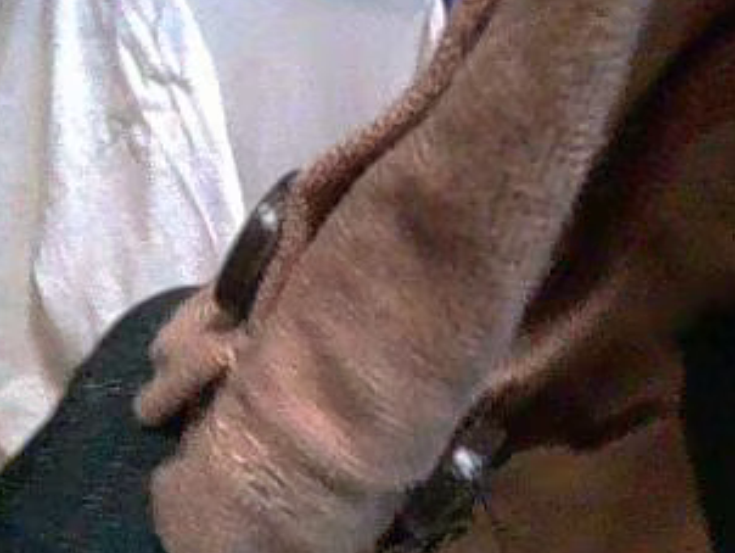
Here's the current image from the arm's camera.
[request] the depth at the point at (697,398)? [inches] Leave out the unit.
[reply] 3.6
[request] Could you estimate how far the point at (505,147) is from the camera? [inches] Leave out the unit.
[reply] 2.3
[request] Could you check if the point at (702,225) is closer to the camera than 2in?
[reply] nope
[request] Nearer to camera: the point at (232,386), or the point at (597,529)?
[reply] point at (232,386)
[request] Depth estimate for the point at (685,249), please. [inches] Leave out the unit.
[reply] 3.5
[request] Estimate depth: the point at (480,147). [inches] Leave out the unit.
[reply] 2.4
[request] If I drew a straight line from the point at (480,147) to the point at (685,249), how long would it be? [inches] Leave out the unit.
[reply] 1.4
